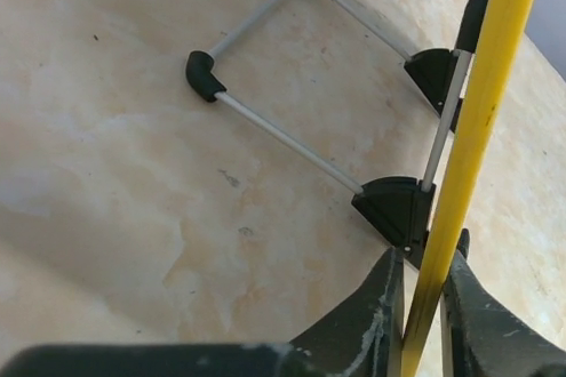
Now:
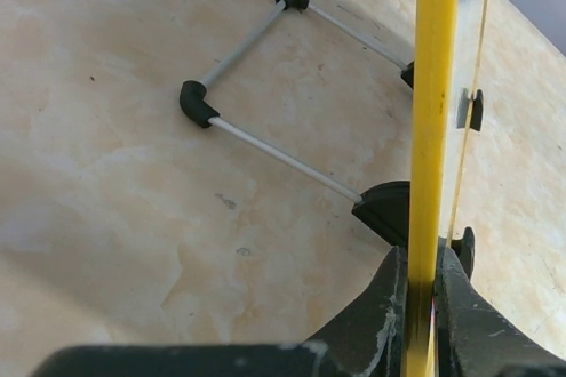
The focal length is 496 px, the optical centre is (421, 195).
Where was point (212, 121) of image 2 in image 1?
[218, 96]
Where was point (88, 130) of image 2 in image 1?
[91, 92]
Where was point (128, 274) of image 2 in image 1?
[129, 246]
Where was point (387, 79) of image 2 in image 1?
[387, 69]
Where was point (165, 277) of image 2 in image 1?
[167, 251]
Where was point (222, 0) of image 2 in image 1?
out of view
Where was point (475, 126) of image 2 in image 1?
hidden
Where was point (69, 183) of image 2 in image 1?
[70, 145]
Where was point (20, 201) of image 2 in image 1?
[17, 160]
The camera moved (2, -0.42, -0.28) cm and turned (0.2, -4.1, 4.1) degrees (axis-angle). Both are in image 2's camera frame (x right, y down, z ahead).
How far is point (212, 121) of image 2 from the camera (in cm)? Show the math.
Match in image 1: (218, 96)
Lens distortion: small
Without the rotation = (218, 96) rotated by (-0.2, 4.1, -4.1) degrees = (252, 114)
Shift in x = 252 - 212 = 40 px
Pixels from centre = 252 - 421 = -169 px
Depth = (focal length * move right - pixels from centre * move ahead) / shift = (496 * 2 - (-169) * (-0.28)) / 40 = (992 - 47.32) / 40 = 944.68 / 40 = 23.6 cm
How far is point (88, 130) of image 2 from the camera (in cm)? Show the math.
Match in image 1: (91, 92)
Lens distortion: small
Without the rotation = (91, 92) rotated by (-0.2, 4.1, -4.1) degrees = (134, 120)
Shift in x = 134 - 88 = 46 px
Pixels from centre = 134 - 421 = -287 px
Depth = (focal length * move right - pixels from centre * move ahead) / shift = (496 * 2 - (-287) * (-0.28)) / 46 = (992 - 80.36) / 46 = 911.64 / 46 = 19.8 cm
